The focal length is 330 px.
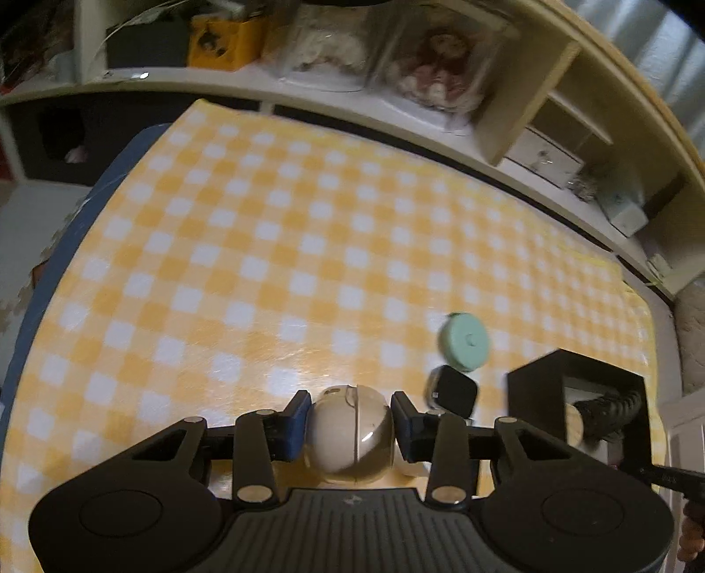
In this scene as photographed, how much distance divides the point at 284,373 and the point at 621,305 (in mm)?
514

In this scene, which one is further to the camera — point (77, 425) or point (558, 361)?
point (558, 361)

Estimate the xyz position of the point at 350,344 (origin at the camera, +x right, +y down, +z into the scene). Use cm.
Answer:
(0.0, 1.7, 24.5)

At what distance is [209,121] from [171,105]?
0.196 meters

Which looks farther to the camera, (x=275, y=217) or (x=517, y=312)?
(x=517, y=312)

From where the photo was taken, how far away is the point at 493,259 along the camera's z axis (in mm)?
332

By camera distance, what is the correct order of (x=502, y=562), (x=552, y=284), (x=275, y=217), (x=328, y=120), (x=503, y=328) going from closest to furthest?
(x=502, y=562) → (x=275, y=217) → (x=503, y=328) → (x=552, y=284) → (x=328, y=120)

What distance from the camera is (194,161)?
25.5 centimetres

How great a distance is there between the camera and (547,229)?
0.400 meters

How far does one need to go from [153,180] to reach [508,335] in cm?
36.2

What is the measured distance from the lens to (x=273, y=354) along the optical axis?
222 mm

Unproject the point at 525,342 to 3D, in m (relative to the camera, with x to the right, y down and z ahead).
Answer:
(0.180, 0.021, 0.308)

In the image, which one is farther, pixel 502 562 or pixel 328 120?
pixel 328 120

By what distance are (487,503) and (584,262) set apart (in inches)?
19.56

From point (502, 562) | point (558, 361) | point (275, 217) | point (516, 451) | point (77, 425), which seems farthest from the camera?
point (275, 217)

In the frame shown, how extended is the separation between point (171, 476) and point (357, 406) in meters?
0.074

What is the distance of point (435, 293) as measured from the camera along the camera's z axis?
0.291 meters

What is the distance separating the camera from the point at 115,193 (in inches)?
8.13

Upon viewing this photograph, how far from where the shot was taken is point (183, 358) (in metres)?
0.196

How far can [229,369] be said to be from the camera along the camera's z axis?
206 millimetres

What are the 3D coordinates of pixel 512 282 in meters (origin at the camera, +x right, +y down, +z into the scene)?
(0.177, -0.043, 0.330)

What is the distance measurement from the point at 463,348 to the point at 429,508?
22.1 centimetres

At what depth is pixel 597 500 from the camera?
0.048 metres
